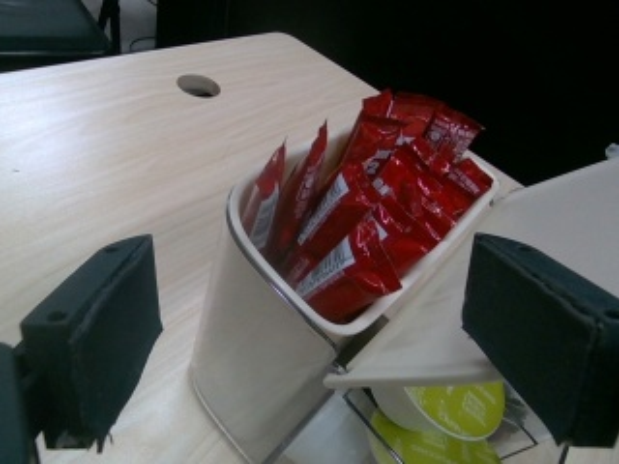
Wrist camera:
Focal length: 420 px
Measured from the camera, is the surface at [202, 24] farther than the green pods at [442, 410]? Yes.
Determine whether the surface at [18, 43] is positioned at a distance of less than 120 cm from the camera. Yes.
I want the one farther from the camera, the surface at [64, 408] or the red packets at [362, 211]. The red packets at [362, 211].
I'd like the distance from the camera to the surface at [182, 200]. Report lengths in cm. 33.7 cm.
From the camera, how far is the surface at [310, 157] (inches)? 6.3 in.
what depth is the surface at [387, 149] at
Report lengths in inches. 8.4 in.
